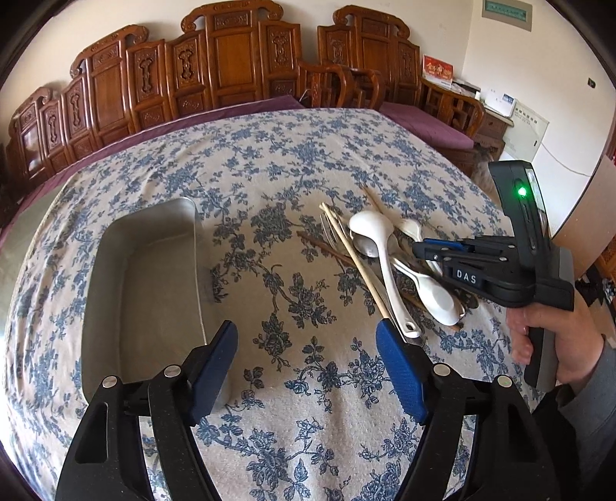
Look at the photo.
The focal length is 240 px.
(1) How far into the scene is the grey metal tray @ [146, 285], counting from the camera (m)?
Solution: 0.217 m.
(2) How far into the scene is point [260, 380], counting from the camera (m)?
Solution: 0.173 m.
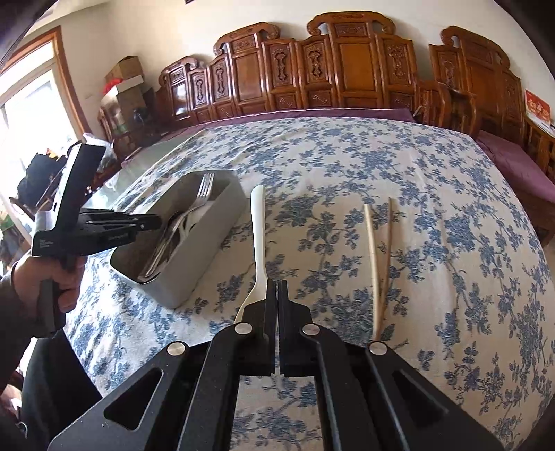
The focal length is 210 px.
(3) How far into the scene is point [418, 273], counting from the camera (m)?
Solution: 0.185 m.
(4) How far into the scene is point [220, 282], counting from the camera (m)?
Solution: 0.233 m.
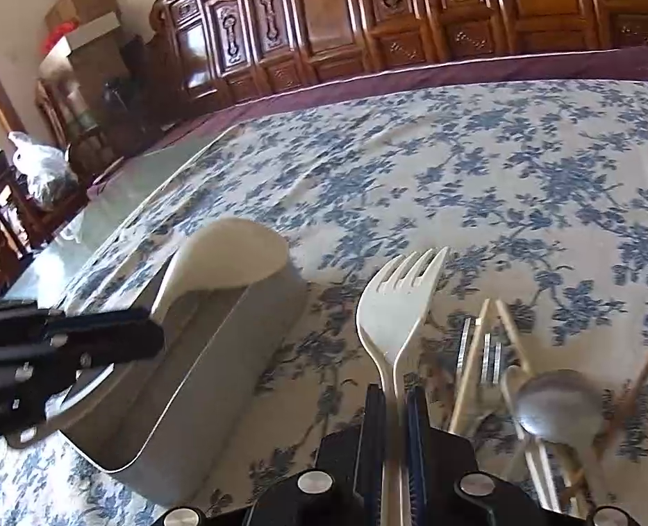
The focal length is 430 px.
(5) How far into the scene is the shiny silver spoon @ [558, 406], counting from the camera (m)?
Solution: 0.184 m.
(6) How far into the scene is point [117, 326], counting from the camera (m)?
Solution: 0.167 m.
